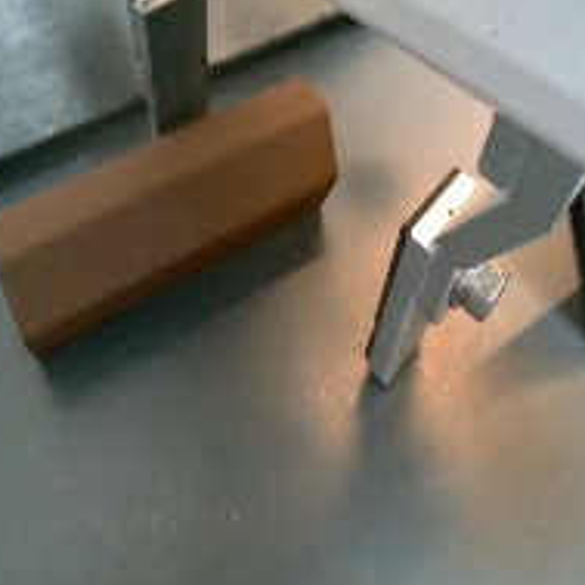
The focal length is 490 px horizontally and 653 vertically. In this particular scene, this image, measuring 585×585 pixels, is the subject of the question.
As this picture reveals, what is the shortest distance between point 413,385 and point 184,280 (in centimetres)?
6.9

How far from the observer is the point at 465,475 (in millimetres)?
119

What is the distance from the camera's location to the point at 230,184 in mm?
141

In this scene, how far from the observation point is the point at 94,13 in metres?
0.184

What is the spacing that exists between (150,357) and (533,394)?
0.103 metres

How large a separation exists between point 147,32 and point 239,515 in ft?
0.348

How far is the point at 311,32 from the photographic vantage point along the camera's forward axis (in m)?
0.231

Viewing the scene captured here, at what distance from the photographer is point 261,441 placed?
12.1 cm

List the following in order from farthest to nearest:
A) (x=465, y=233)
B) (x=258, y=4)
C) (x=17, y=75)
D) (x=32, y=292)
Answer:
(x=258, y=4)
(x=17, y=75)
(x=32, y=292)
(x=465, y=233)

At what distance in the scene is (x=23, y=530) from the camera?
10.5 cm

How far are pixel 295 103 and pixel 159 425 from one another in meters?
0.082

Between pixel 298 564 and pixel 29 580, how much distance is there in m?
0.060

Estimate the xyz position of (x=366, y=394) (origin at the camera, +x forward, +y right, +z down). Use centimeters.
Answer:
(13.0, 1.9, 2.0)

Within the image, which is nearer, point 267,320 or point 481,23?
point 481,23

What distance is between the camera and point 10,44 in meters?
0.171

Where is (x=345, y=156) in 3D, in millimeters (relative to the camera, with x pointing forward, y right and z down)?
(188, 19, -38)

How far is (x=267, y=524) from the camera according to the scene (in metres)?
0.110

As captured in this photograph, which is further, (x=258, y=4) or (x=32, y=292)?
(x=258, y=4)

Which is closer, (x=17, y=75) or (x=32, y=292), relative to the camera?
(x=32, y=292)

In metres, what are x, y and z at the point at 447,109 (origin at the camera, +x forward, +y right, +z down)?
(0.206, 0.062, -0.055)

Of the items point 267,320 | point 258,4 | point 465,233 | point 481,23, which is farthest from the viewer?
point 258,4

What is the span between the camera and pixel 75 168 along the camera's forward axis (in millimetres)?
183

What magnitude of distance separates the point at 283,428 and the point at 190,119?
91 millimetres
